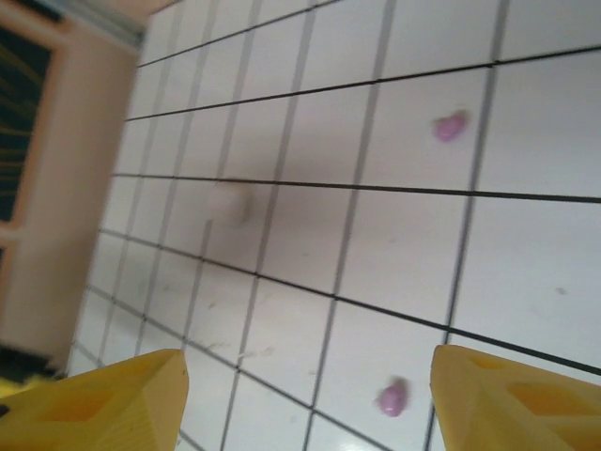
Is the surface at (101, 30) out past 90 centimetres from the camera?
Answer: Nope
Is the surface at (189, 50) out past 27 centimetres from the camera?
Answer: Yep
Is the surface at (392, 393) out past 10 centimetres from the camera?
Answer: Yep
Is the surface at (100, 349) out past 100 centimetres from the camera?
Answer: Nope
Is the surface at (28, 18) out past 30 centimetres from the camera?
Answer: Yep
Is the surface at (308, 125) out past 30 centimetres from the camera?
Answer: Yep
